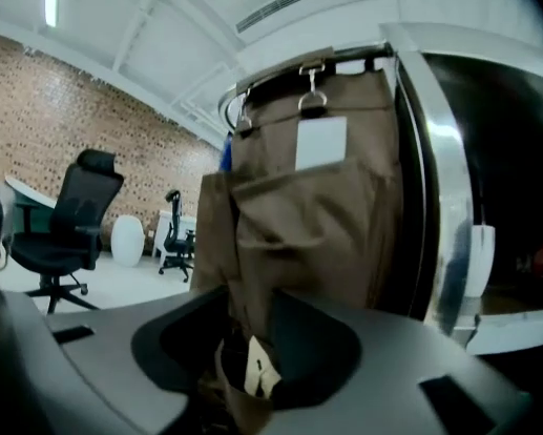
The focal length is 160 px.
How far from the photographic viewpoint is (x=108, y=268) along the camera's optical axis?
4.262 feet

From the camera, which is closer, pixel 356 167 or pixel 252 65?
pixel 356 167

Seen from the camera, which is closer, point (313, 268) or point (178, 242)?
point (313, 268)

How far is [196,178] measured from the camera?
2.839 metres

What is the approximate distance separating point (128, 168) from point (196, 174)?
127.1cm

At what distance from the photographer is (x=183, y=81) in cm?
166.1

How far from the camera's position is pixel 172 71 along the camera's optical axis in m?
1.472

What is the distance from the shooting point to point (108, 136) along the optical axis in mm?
1413

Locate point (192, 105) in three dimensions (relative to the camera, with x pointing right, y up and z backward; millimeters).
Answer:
(-1296, 1911, -2119)

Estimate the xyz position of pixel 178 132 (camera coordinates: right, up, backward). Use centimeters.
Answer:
(-166.5, 153.7, -233.6)

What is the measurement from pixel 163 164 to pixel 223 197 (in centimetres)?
289.2

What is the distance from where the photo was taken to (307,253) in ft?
0.318

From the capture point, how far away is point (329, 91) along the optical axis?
0.509 feet

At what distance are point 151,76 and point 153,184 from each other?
1.777 metres

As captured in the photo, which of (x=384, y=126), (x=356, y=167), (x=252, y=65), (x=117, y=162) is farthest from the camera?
(x=117, y=162)

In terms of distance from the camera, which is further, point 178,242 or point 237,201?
point 178,242

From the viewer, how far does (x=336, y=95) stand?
15.2cm

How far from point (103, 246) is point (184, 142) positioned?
2258 millimetres

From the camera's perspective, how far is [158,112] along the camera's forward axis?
1.947 m

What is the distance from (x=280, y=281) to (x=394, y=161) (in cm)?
14.0

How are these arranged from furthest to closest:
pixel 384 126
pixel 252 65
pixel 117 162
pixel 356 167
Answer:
pixel 117 162, pixel 252 65, pixel 384 126, pixel 356 167

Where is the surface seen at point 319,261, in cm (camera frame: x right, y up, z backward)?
(2.9, -2.6, -9.5)

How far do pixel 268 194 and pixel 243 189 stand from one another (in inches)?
0.91
